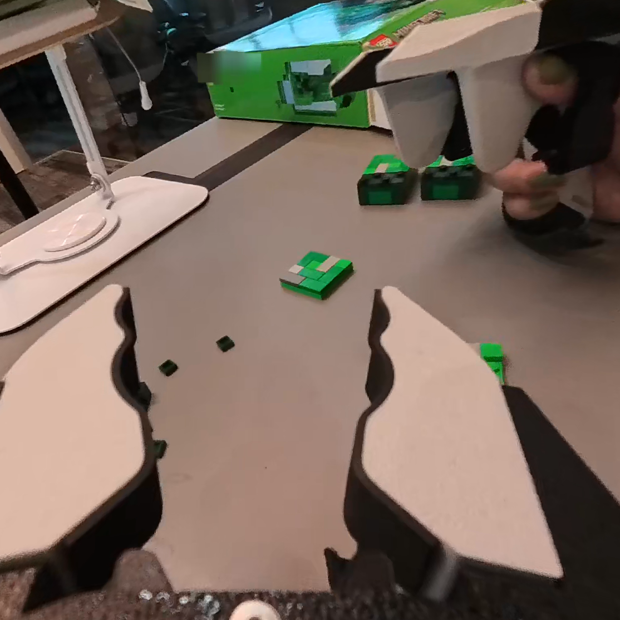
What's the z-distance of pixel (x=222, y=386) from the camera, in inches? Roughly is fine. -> I'd estimate 9 in.
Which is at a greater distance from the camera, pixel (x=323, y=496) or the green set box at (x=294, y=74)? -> The green set box at (x=294, y=74) is further.
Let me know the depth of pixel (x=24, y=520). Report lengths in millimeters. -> About 58 mm.
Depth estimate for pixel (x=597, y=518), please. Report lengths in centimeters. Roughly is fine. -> Roughly 7 cm.
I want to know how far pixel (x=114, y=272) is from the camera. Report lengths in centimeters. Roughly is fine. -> Estimated at 34 cm.
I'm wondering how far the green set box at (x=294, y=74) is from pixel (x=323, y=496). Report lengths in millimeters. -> Around 431 mm, point to point.
